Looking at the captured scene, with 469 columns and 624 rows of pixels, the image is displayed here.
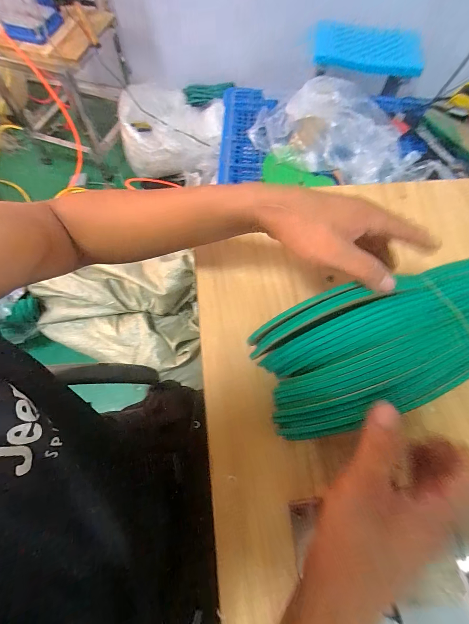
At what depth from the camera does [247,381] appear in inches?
11.76

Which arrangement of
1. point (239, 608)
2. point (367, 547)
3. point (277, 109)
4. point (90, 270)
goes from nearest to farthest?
point (367, 547) → point (239, 608) → point (277, 109) → point (90, 270)

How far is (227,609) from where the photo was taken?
0.224 metres

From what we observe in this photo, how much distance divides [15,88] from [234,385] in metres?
1.650

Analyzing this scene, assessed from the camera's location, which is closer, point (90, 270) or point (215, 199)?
point (215, 199)

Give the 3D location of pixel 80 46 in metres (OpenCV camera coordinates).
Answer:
(-0.575, -0.990, 1.037)

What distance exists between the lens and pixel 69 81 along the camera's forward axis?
113.1 centimetres

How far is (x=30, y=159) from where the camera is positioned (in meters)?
1.528

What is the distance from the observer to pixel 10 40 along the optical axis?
1.008 meters

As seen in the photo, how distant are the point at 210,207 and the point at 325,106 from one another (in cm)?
62.7

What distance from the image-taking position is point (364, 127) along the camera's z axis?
65.4 cm

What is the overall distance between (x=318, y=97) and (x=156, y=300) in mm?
653

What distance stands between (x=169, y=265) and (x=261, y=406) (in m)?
0.542

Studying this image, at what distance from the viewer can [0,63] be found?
42.44 inches

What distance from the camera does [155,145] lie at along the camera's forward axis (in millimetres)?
1345

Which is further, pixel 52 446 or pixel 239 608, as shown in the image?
pixel 239 608

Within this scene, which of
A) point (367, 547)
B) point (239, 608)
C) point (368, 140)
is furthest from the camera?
point (368, 140)

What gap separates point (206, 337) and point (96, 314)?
0.710m

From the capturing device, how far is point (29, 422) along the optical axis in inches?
7.14

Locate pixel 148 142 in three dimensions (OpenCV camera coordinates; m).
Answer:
(-0.415, -0.817, 1.341)

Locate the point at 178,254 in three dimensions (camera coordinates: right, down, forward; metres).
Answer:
(-0.153, -0.156, 0.754)

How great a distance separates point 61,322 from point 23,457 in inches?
33.04
